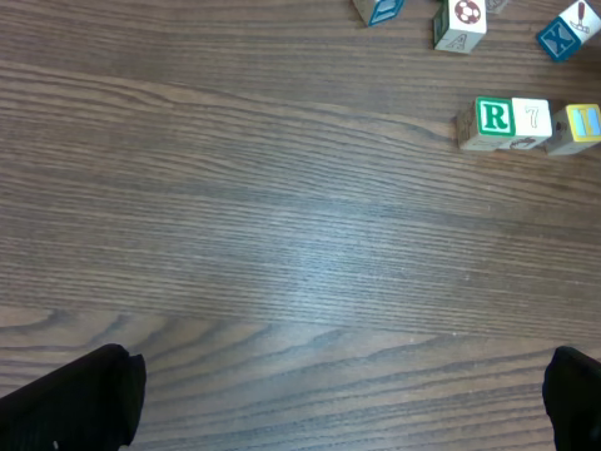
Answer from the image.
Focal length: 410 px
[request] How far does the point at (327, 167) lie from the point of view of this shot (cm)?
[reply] 29.7
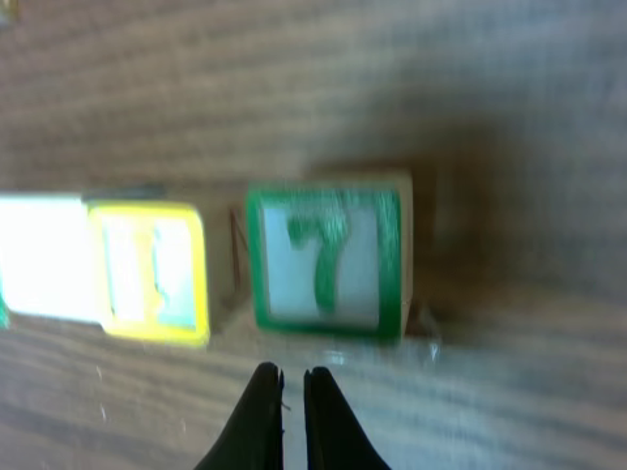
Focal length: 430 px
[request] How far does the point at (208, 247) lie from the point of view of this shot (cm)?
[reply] 8.8
